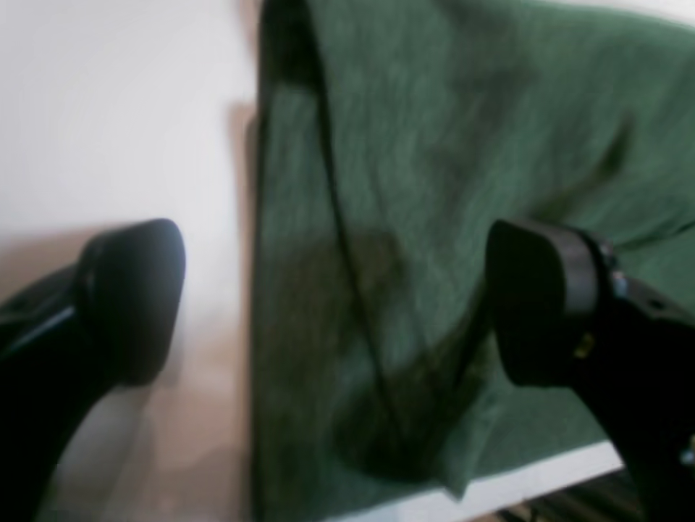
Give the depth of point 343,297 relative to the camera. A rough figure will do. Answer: ~13 centimeters.
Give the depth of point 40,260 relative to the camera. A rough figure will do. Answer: ~11 centimeters.
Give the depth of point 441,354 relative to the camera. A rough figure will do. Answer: ~14 centimeters.
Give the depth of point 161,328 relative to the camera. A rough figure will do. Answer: ~9 centimeters.
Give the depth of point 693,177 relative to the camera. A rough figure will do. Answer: ~17 centimeters.
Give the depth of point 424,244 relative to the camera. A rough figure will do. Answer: ~14 centimeters.
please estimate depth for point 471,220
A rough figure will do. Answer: ~14 centimeters.
